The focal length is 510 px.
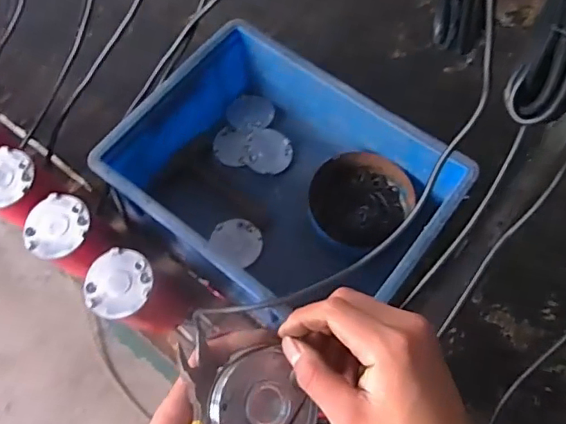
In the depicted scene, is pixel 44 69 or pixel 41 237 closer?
pixel 41 237

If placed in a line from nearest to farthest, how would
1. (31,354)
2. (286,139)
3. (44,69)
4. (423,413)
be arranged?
(423,413) < (286,139) < (44,69) < (31,354)

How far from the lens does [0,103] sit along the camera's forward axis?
86.6 centimetres

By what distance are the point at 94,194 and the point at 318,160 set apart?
1.152ft

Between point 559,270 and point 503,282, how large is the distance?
0.280 feet

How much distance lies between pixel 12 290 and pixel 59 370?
30.2 cm

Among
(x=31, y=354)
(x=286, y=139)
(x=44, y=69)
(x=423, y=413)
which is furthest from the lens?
(x=31, y=354)

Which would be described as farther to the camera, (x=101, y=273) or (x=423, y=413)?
(x=101, y=273)

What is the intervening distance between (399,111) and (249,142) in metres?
0.28

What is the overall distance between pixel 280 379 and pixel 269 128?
526 millimetres

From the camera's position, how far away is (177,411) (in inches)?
12.69

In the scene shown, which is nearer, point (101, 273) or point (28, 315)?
point (101, 273)

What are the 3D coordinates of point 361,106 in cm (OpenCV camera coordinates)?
(10.4, -14.0, 68.6)

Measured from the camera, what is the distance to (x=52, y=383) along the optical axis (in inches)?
58.42

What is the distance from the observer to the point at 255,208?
2.559ft

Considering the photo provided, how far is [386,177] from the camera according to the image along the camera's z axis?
30.57 inches

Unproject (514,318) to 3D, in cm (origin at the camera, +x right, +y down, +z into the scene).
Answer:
(31.9, 14.7, 70.8)

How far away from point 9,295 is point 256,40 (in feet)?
4.19

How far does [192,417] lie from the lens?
32.1cm

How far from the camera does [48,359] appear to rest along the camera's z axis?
1.51 m

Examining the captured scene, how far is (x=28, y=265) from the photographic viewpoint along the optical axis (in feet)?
5.22

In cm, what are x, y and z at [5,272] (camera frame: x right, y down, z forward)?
(-86.7, 18.8, 160.8)

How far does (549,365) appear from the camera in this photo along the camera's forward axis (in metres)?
0.68
